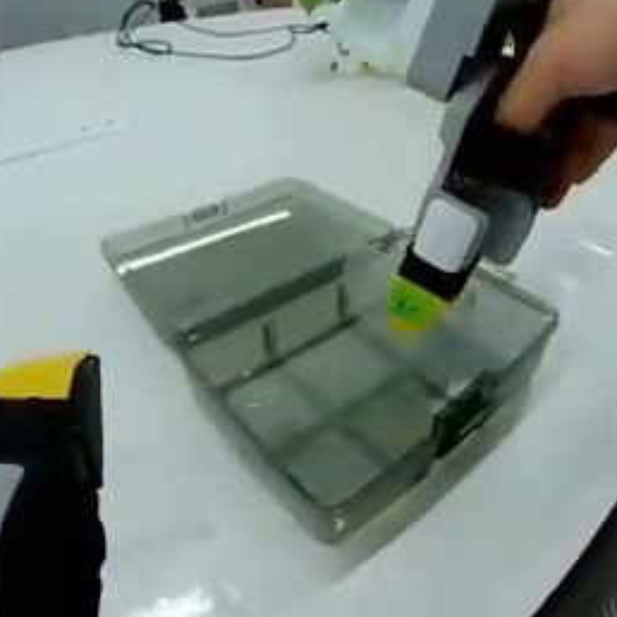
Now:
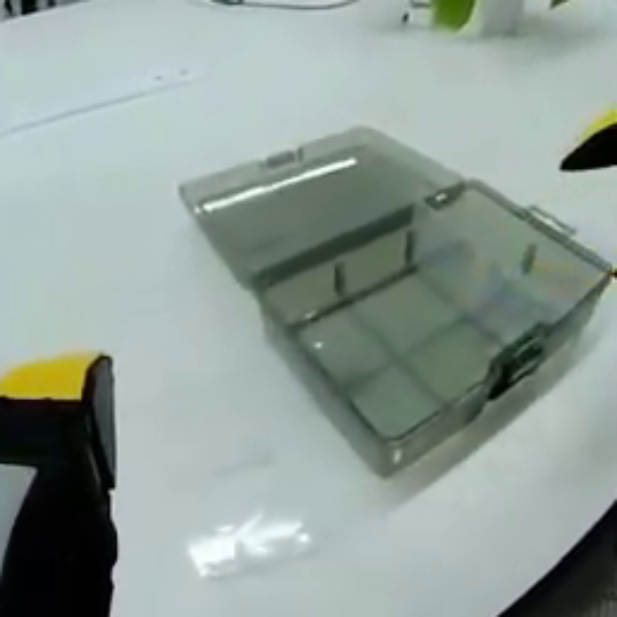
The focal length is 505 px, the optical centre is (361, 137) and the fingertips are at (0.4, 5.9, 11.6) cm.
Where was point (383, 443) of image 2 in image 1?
[324, 511]
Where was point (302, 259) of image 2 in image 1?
[230, 317]
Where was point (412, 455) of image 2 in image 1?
[356, 522]
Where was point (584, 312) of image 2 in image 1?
[532, 358]
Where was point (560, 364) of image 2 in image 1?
[509, 417]
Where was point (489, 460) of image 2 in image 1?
[437, 524]
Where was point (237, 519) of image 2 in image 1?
[176, 592]
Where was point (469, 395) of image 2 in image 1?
[415, 454]
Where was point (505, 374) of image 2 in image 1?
[452, 429]
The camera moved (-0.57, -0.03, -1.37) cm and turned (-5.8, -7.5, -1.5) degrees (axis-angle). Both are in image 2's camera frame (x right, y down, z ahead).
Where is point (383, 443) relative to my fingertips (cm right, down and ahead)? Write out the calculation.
Match in image 1: (324, 511)
Lens distortion: too large to triangulate
Depth by eye ≈ 16.7 cm
Right of the camera ≈ 0.8 cm
Down from the camera ≈ 11.7 cm
From the fingertips = (right, down, depth) - fingertips = (0.8, 11.7, 16.7) - (0.4, 5.9, 11.6) = (0.4, 5.8, 5.1) cm
Would closing now pinch that exact spot? no
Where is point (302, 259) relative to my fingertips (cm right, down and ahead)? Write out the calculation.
Match in image 1: (230, 317)
Lens distortion: too large to triangulate
Depth by eye ≈ 26.3 cm
Right of the camera ≈ -3.2 cm
Down from the camera ≈ 6.5 cm
From the fingertips = (right, down, depth) - fingertips = (-3.2, 6.5, 26.3) - (0.4, 5.9, 11.6) = (-3.6, 0.6, 14.7) cm
Would closing now pinch that exact spot? no
